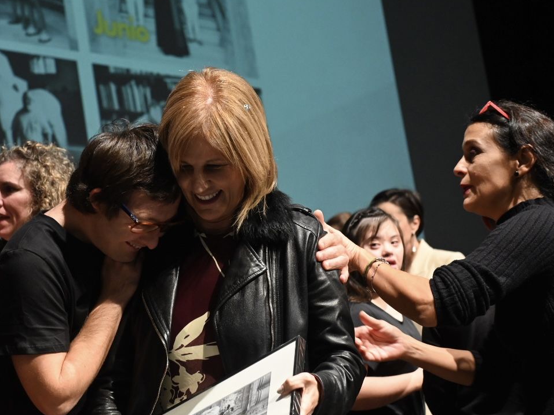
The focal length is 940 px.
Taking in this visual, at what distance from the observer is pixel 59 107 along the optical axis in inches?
168

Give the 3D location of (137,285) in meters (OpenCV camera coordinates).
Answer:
(-0.30, 0.17, 2.03)

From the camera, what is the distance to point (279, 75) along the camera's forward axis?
5.34 m

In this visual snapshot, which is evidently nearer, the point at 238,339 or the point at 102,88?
the point at 238,339

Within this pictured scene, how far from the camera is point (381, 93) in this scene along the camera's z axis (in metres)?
5.96

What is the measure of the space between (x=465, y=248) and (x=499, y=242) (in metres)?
4.11

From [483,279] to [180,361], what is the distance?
0.76 meters

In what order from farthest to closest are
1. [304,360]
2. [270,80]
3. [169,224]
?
1. [270,80]
2. [169,224]
3. [304,360]

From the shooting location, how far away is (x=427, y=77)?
20.8 feet

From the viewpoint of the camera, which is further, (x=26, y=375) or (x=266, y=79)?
(x=266, y=79)

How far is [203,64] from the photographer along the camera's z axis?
4.98 metres

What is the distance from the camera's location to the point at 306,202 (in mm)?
5238

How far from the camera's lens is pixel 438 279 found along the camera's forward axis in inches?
89.7

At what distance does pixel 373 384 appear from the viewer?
121 inches

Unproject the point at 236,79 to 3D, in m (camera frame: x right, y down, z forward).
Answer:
(-0.08, -0.27, 1.94)

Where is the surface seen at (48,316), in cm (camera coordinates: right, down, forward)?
(-48, 23, 195)

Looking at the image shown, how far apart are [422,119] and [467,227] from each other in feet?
2.60

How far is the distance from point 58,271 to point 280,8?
371cm

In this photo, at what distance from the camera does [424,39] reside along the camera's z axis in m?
6.37

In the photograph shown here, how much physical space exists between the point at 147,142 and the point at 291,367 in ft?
2.09

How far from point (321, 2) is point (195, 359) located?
4.09 meters

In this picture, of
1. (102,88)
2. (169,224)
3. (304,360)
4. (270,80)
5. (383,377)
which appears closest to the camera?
(304,360)

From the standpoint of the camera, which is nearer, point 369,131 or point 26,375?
point 26,375
